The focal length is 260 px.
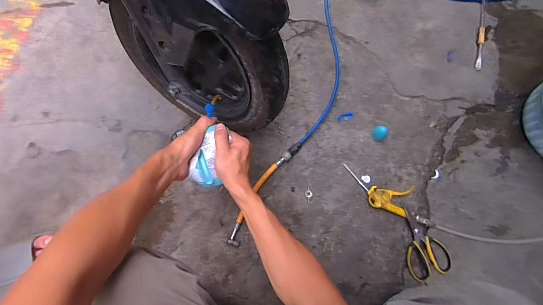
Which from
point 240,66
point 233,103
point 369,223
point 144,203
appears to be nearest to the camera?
point 144,203

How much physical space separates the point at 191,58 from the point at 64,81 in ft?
1.90

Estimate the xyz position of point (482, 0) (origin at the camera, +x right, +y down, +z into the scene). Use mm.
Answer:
(699, -503, 858)

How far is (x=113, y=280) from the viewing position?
320 mm

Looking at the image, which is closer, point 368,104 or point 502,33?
point 368,104

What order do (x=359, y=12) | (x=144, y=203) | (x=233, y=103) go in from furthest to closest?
(x=359, y=12), (x=233, y=103), (x=144, y=203)

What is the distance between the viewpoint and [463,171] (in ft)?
2.29

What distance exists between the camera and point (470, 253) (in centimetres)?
64.7

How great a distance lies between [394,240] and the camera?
680 mm

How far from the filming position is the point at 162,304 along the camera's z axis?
339 mm

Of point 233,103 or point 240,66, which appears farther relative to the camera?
point 233,103

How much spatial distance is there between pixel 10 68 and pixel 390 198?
4.071ft

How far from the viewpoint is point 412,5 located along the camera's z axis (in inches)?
33.76

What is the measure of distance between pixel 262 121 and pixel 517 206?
27.05 inches

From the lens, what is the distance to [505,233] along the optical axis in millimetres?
651

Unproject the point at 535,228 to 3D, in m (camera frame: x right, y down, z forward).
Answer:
(0.661, 0.191, 0.647)

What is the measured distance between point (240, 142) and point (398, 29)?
0.69 m

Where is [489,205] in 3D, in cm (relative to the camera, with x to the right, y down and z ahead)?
(56.6, 13.8, 67.1)

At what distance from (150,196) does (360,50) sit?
741mm

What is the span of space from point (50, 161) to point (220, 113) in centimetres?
56.0

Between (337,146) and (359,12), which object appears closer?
(337,146)

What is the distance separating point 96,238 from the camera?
28.3 cm

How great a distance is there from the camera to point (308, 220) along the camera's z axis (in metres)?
0.71
